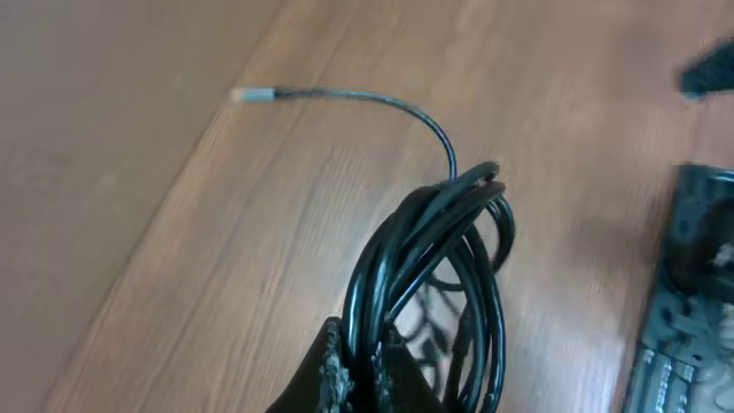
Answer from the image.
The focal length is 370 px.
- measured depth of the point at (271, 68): 72 cm
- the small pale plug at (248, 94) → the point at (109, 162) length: 26 cm
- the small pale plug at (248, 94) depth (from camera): 71 cm
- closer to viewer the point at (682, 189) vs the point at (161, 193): the point at (682, 189)
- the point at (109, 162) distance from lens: 56 cm
